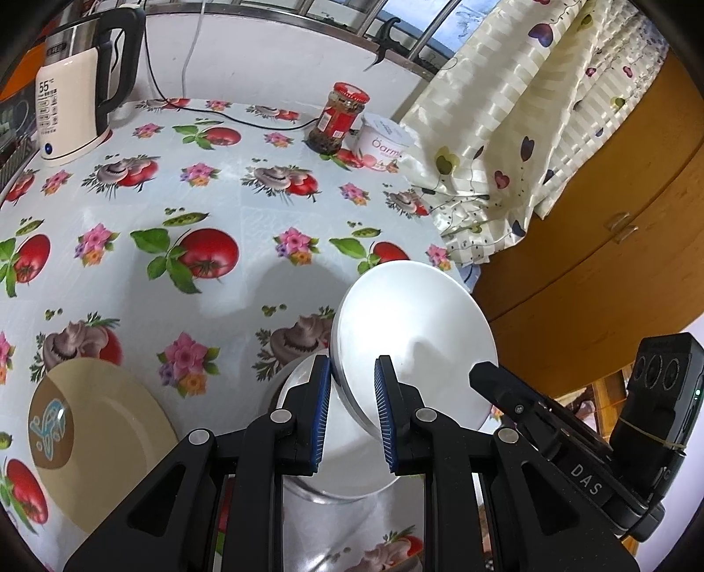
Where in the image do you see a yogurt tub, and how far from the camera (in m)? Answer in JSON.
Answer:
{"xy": [383, 143], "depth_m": 0.443}

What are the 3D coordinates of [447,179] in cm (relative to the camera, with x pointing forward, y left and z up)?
(59.5, -24.0, 28.7)

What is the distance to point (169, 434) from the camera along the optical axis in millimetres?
142

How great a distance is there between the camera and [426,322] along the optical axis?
179 mm

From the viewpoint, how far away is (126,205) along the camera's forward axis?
0.228m

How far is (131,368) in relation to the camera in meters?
0.170

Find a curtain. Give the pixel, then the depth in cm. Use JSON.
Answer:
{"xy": [506, 132], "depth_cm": 51.7}

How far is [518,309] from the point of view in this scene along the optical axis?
914 millimetres

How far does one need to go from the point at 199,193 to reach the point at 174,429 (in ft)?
0.885

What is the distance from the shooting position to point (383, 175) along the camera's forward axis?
1.661 feet

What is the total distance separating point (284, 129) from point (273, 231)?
27.6 cm

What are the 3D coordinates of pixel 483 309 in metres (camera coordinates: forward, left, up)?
(1.058, -0.571, -0.061)

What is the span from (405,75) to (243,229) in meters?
0.562

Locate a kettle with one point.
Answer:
[75,101]

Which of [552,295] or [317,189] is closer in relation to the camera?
[317,189]

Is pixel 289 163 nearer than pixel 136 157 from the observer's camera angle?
No

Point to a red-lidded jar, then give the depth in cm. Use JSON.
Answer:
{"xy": [337, 119], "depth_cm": 38.7}

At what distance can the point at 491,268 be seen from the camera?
1.014 meters

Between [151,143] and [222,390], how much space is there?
0.385 meters

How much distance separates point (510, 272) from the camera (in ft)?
3.078

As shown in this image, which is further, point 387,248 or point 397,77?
point 397,77
